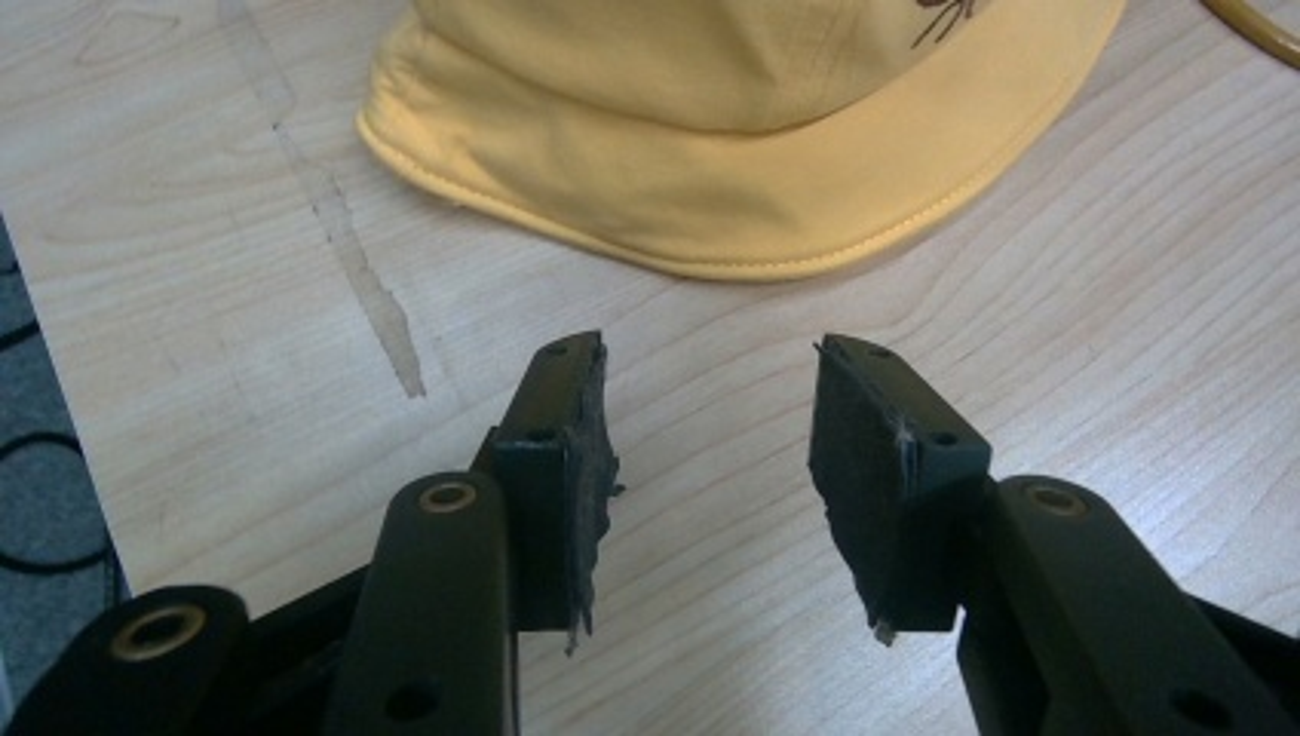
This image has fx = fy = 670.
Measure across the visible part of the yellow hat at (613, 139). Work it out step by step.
Actual span ≈ 17.9 cm
Endpoints: (366, 139), (1031, 139)
Apparent span = 1031 - 366 = 665 px
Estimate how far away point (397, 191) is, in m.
0.19
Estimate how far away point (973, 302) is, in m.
0.17
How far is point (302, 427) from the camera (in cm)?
16.8
